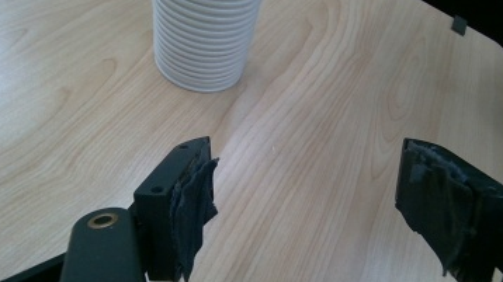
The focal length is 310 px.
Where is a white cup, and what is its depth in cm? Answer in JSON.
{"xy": [205, 16], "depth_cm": 18.8}
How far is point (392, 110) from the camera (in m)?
0.29
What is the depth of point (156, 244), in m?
0.07
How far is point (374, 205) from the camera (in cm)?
22.8
